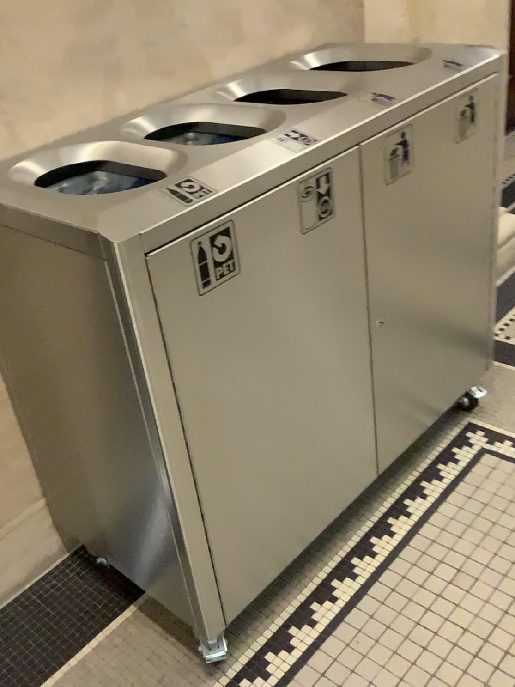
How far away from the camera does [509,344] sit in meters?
2.47

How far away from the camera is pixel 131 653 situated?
163cm

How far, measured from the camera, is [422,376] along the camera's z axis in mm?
1882

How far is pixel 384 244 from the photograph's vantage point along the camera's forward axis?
1581 millimetres

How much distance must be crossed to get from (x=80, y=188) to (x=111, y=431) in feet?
1.61

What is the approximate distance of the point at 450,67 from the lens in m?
1.74

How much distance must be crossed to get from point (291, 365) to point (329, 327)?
13 cm

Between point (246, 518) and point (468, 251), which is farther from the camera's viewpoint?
point (468, 251)

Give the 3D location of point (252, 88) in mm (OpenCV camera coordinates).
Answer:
(-11, -623, 1787)

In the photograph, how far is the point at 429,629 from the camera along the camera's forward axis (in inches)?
63.5

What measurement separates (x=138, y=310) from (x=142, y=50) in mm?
852

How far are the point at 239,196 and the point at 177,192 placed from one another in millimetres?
107

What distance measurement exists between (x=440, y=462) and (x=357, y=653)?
0.63 meters

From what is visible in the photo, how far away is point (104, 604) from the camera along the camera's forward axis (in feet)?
5.79

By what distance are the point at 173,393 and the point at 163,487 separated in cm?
19

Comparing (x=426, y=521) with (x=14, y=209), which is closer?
(x=14, y=209)

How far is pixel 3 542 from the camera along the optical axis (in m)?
1.76

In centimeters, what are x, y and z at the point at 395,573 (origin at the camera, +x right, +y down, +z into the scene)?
(32, 54, 175)

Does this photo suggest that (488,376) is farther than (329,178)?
Yes

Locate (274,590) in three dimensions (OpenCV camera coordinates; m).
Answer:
(0.04, 0.58, 1.76)

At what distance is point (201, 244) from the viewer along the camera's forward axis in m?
1.17

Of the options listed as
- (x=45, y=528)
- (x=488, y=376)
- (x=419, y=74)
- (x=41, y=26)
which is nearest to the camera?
(x=41, y=26)

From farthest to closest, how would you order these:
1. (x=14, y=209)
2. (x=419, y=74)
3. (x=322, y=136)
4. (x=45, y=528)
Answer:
1. (x=45, y=528)
2. (x=419, y=74)
3. (x=322, y=136)
4. (x=14, y=209)
